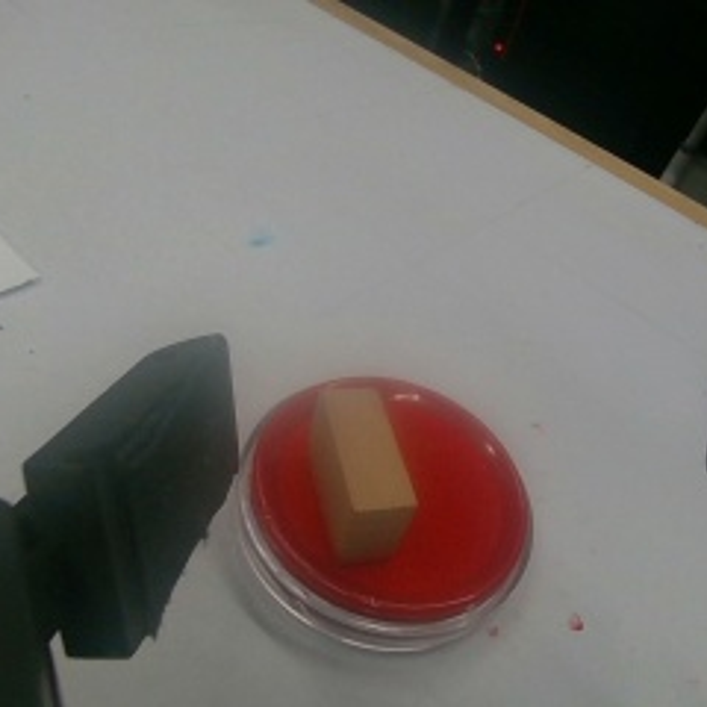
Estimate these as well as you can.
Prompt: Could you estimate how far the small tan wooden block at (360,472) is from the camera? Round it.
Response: Estimated at 0.14 m.

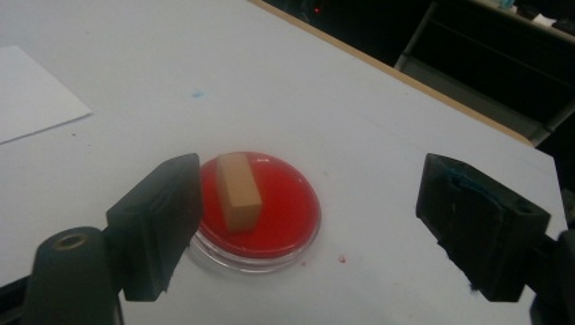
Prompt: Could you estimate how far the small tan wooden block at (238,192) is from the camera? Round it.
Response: Estimated at 0.14 m.

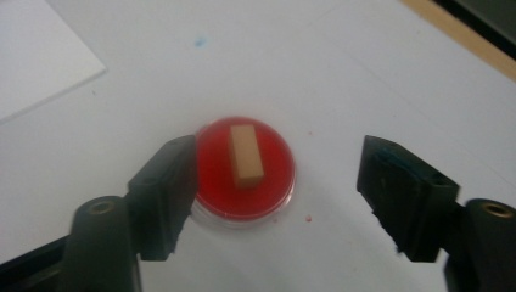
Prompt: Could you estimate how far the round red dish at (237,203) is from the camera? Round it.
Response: Estimated at 0.17 m.

